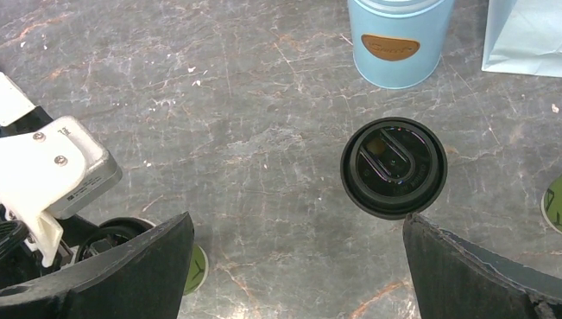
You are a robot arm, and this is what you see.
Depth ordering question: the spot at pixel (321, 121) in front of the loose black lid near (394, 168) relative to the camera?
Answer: no
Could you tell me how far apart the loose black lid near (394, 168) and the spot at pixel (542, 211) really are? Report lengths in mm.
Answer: 191 mm
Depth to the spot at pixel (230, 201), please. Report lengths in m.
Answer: 0.462 m
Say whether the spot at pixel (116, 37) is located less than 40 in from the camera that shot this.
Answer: yes
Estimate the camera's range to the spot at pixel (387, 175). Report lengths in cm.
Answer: 30.1 cm
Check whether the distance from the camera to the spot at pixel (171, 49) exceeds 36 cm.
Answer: yes
